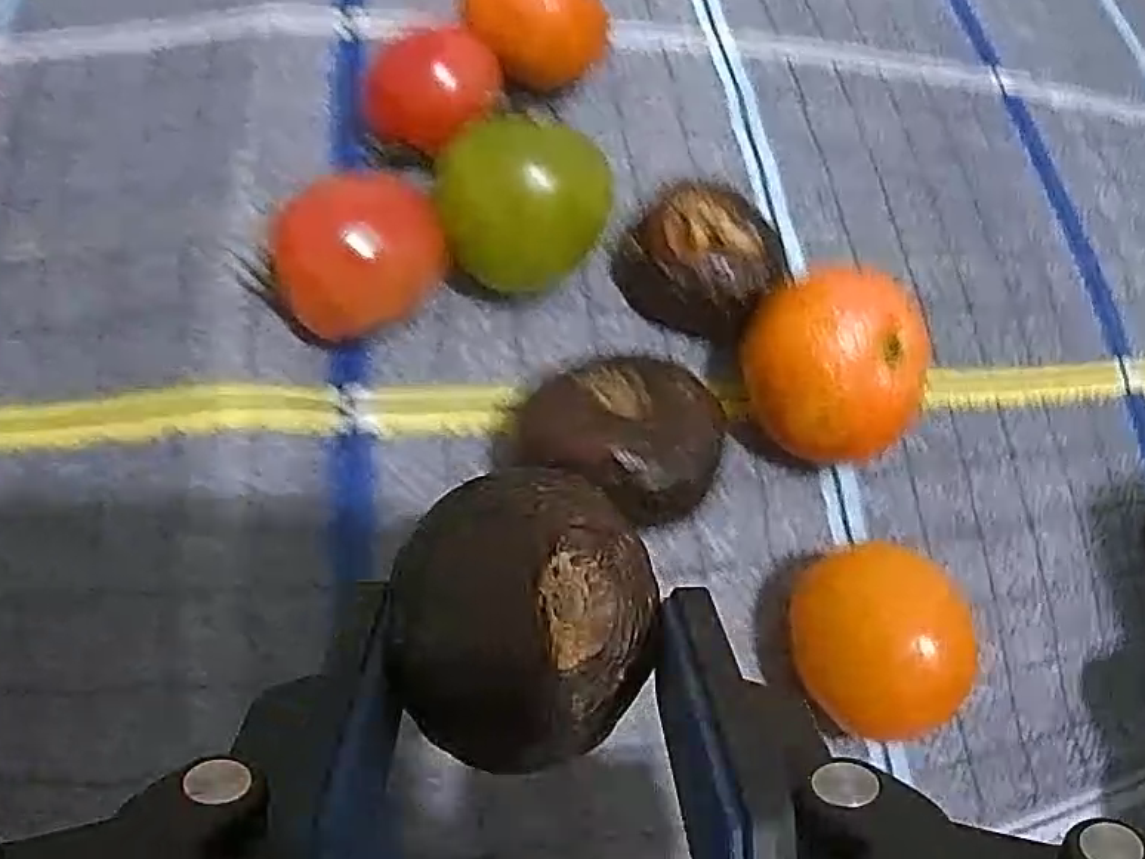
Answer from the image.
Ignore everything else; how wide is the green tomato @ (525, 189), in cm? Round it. Somewhere near 3 centimetres.
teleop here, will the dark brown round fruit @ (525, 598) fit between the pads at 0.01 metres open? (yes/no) No.
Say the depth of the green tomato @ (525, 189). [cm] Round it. The depth is 17 centimetres.
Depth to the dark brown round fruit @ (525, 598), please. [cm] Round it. It's 10 centimetres away.
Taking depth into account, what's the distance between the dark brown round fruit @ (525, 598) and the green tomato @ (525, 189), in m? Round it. They're about 0.09 metres apart.
